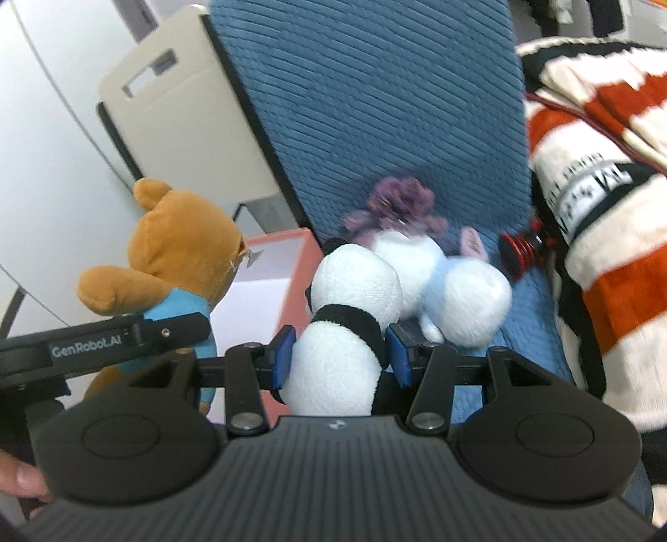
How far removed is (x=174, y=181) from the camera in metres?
0.503

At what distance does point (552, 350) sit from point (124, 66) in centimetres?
77.0

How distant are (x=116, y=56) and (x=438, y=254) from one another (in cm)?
84.1

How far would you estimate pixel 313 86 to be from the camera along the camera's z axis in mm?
350

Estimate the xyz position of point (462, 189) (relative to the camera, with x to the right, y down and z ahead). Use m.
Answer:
(0.179, -0.108, 0.412)

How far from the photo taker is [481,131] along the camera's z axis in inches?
13.42

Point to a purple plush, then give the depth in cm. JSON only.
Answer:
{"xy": [400, 200], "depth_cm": 41.4}

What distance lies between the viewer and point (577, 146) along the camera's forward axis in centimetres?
30.1

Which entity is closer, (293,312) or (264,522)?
(264,522)

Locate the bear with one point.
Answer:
(179,250)

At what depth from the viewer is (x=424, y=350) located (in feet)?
0.326

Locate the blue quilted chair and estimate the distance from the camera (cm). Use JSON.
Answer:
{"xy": [375, 104], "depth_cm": 35.2}

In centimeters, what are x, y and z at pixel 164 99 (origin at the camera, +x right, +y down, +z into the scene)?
(-27.4, -26.1, 38.2)

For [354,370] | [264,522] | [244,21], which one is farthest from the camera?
[244,21]

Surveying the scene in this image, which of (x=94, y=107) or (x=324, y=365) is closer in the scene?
(x=324, y=365)

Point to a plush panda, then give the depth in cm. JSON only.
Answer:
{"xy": [346, 321], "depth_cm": 12.6}

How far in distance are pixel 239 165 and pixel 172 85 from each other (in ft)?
0.575

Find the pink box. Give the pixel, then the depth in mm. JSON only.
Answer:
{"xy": [304, 267], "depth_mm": 462}

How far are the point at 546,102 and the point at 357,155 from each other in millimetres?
339

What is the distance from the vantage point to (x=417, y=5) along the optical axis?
0.807 ft

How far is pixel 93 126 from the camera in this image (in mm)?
465

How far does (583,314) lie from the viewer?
0.899 ft
